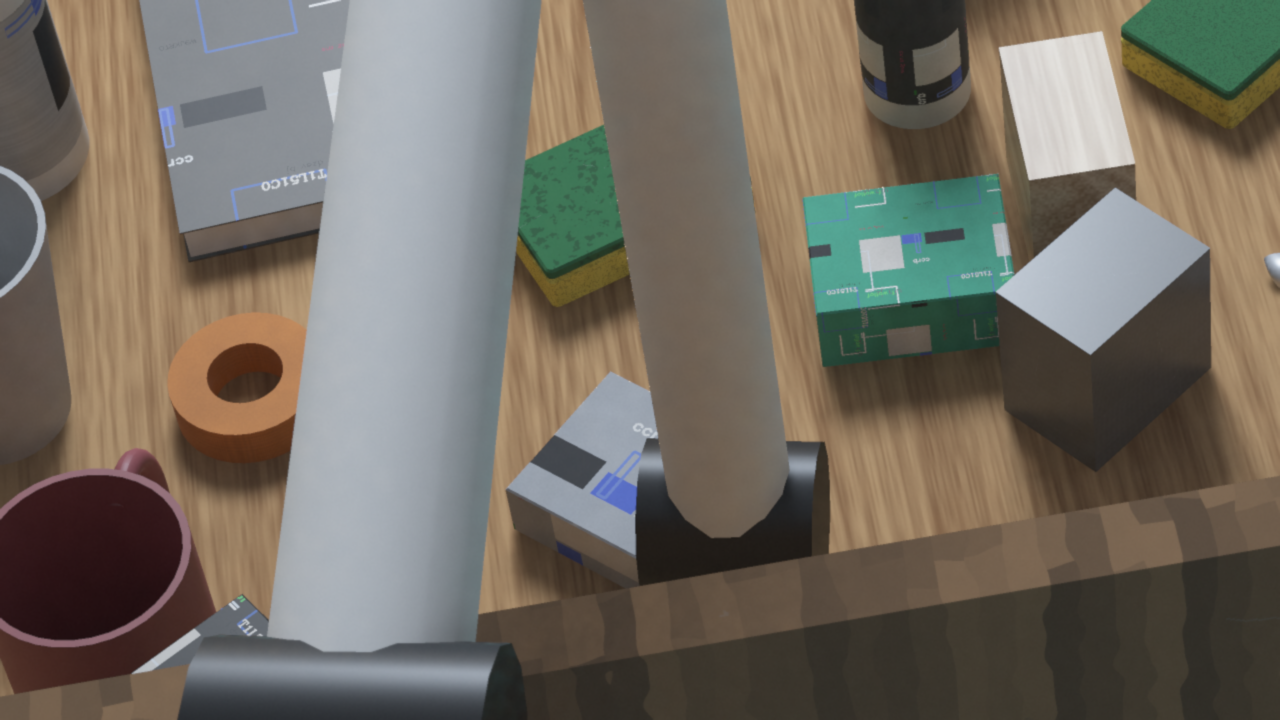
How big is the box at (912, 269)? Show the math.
Real size ≈ 8.1 cm
Opposite edges: (812, 282), (1011, 258)
Apparent size = √((1011 − 812)² + (282 − 258)²) = 200 px
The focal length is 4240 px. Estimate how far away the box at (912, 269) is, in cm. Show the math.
Depth = focal length × real size / apparent size = 4240 × 8.1 / 200 = 171.7 cm
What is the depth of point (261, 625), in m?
1.454
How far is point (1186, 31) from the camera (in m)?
1.802
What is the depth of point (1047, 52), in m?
1.744
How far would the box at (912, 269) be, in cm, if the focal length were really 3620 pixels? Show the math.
Depth = focal length × real size / apparent size = 3620 × 8.1 / 200 = 146.6 cm
